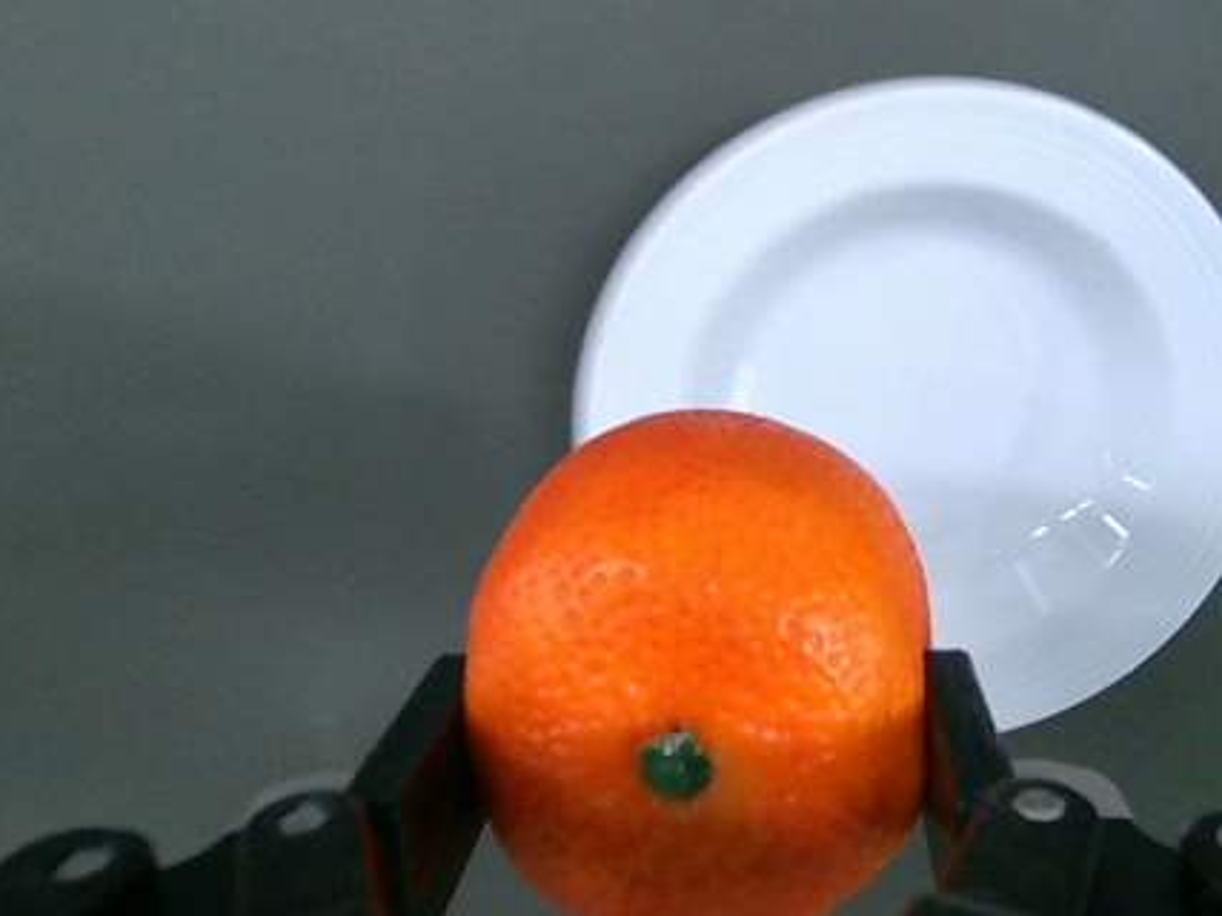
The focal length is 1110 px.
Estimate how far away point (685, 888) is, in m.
0.139
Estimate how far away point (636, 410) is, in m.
0.351
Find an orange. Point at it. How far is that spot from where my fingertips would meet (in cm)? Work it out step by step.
Where the fingertips would meet: pixel (706, 752), depth ≈ 16.4 cm
Orange: pixel (696, 674), depth ≈ 13.6 cm
Forward = object depth − fingertip depth = 13.6 − 16.4 = -2.8 cm
Right of the fingertips ≈ 0.1 cm
Down from the fingertips ≈ -2.0 cm
Straight-line distance = √(forward² + right² + down²) = √((-2.8)² + 0.1² + (-2.0)²) = 3.4 cm
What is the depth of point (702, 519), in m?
0.148
